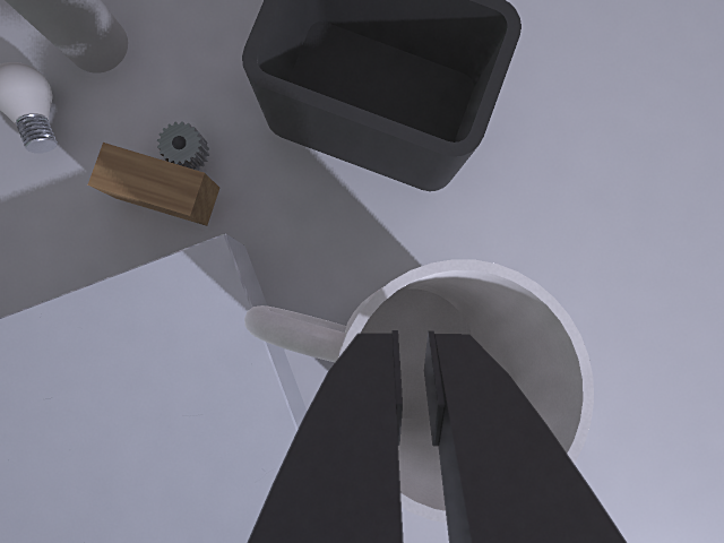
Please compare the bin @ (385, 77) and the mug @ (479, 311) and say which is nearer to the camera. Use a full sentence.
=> Between the bin @ (385, 77) and the mug @ (479, 311), the lens is nearest to the mug.
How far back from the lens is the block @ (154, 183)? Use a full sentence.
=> The depth of the block @ (154, 183) is 21.6 cm.
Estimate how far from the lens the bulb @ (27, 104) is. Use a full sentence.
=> From the viewpoint of this photo, the bulb @ (27, 104) is 22.3 cm away.
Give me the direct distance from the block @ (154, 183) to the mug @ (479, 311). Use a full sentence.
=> The block @ (154, 183) and the mug @ (479, 311) are 15.7 cm apart.
